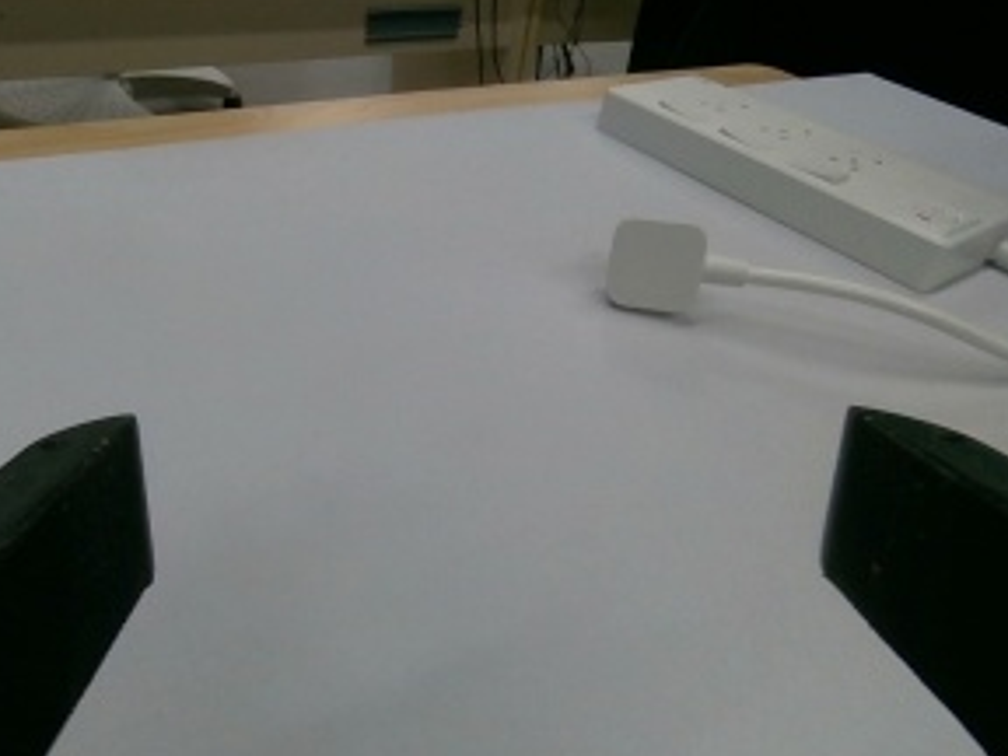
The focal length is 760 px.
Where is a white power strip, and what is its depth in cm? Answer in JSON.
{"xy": [915, 222], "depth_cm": 34.9}
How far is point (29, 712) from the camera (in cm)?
7.1
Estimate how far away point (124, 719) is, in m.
0.168
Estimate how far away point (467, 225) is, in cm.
36.2
